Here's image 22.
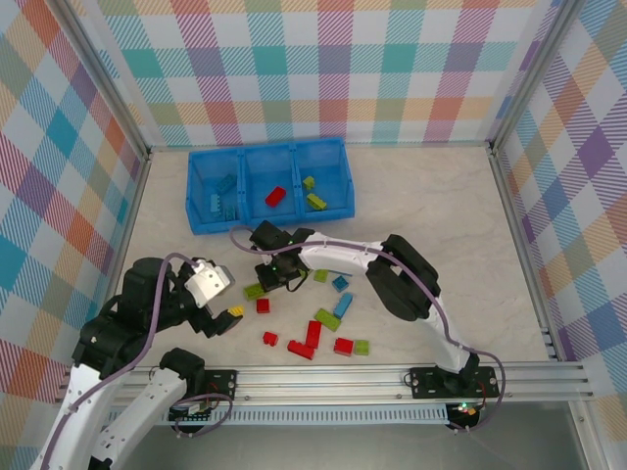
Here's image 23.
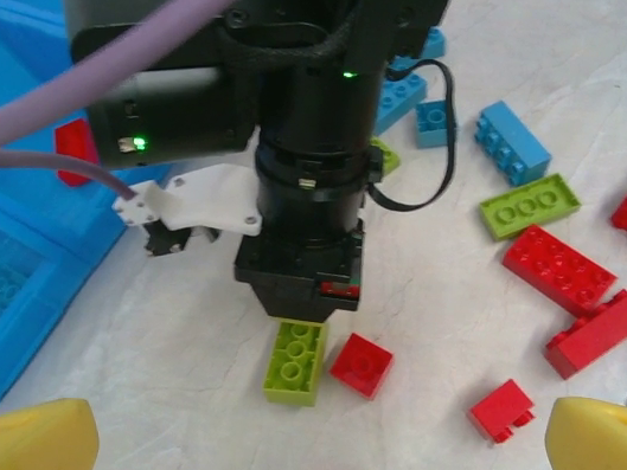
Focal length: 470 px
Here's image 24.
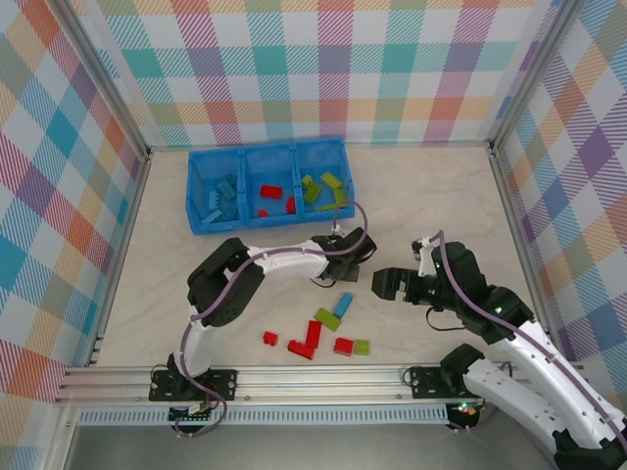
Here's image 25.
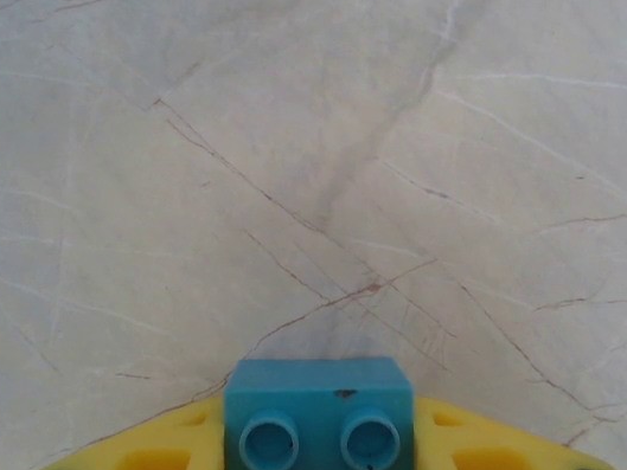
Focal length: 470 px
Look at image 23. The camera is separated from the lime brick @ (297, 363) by 12 inches.
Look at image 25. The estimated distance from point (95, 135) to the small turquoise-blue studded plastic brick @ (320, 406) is 3 inches.
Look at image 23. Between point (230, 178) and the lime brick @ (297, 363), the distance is 5 inches.
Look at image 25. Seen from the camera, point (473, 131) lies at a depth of 4 inches.
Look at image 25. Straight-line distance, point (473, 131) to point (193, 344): 3 inches.
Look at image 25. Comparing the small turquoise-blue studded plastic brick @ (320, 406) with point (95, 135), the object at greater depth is point (95, 135).
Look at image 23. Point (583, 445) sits 3 inches from the camera.
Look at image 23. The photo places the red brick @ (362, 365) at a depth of 12 inches.
